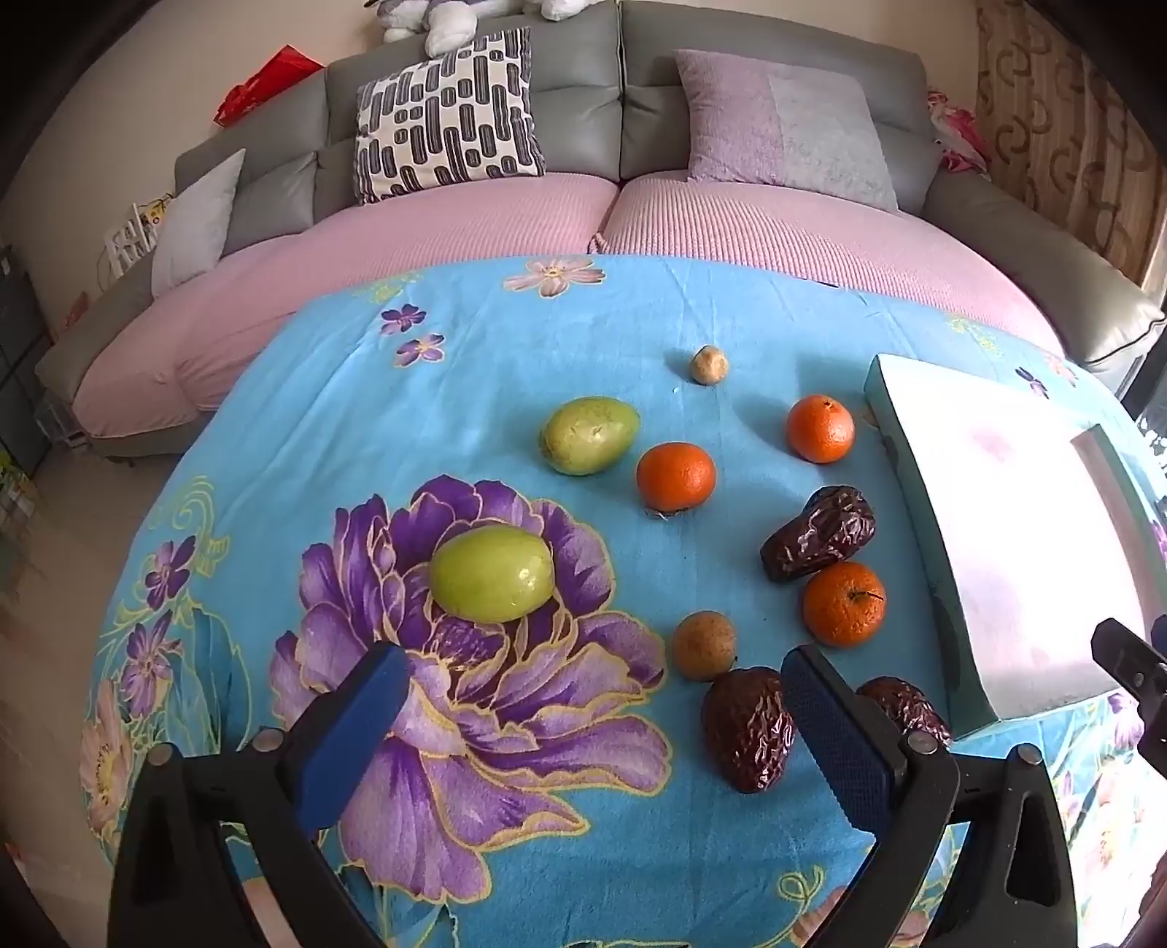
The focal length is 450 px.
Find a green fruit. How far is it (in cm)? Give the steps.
Position in the image: (492, 574)
Edge pixels: (491, 525), (491, 622)
Span in the image = 622 − 525 = 97 px
Physical span ≈ 3.7 cm
Distance from the camera = focal length × physical span ÷ span in the image = 450 × 3.7 ÷ 97 = 17.2 cm
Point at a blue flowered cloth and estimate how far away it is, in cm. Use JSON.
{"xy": [540, 798], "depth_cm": 13.6}
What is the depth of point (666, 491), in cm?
19.3
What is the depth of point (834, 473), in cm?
21.7
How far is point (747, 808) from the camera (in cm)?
12.9
